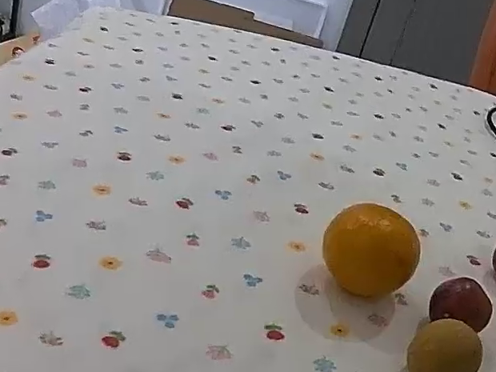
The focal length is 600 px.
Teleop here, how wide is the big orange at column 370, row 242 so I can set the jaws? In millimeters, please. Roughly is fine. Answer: Approx. 36 mm
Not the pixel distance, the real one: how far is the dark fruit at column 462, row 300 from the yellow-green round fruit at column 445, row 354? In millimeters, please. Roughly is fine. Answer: Approx. 34 mm
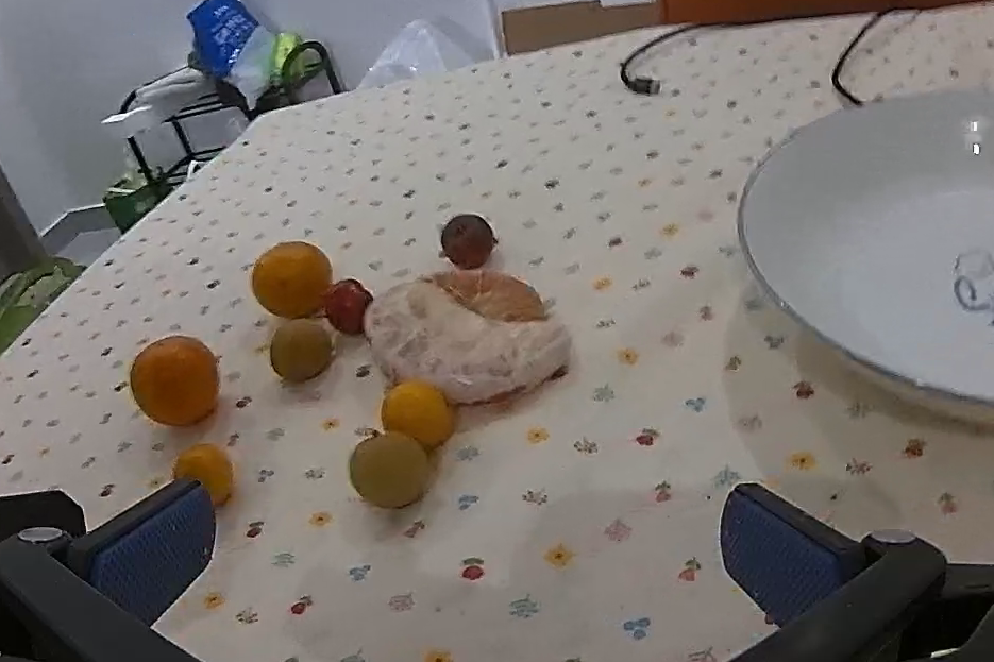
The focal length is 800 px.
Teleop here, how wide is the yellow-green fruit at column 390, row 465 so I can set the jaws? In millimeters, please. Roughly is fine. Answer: Approx. 28 mm
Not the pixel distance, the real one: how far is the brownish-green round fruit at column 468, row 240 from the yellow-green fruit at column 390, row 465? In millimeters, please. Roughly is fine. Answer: Approx. 141 mm
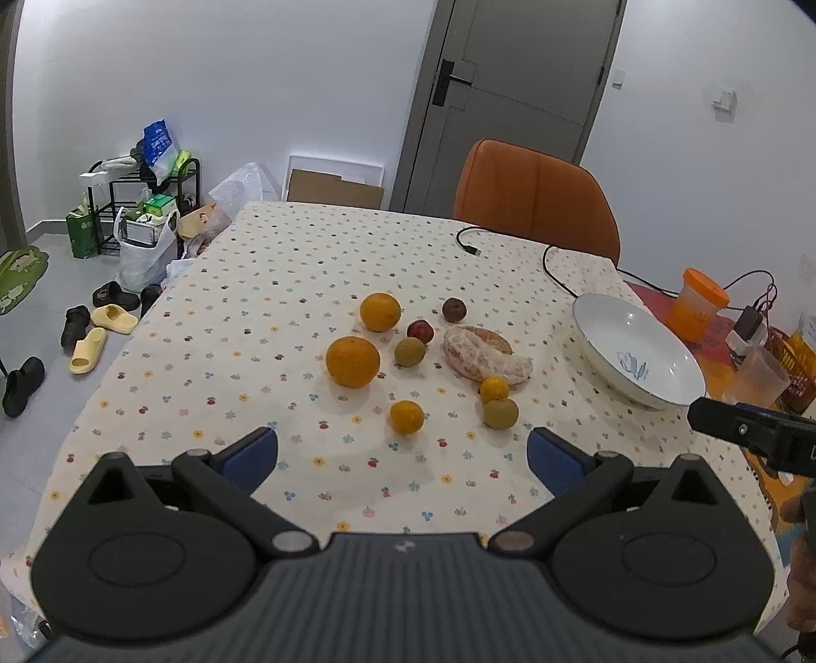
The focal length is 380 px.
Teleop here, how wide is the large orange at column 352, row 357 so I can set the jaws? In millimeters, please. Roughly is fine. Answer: Approx. 43 mm
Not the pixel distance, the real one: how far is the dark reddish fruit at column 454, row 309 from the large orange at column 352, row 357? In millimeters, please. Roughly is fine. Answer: Approx. 152 mm
